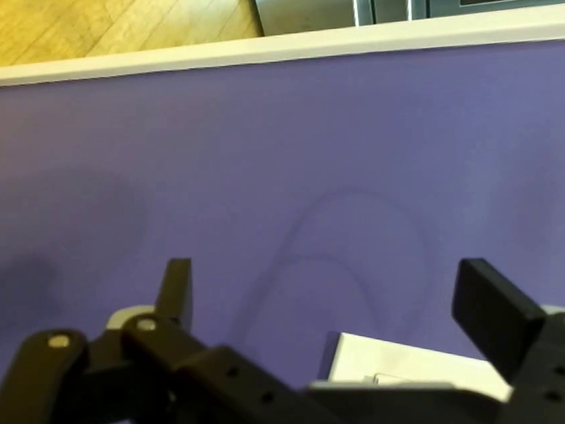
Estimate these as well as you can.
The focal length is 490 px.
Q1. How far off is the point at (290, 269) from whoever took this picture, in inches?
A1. approx. 15.5 in

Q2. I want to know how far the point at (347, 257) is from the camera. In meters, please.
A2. approx. 0.390 m

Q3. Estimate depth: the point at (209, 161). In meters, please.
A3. approx. 0.521 m

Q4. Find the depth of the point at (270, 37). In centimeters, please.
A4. approx. 67.0 cm

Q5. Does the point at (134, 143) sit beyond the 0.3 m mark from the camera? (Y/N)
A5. Y

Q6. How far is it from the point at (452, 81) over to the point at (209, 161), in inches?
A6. approx. 10.3 in

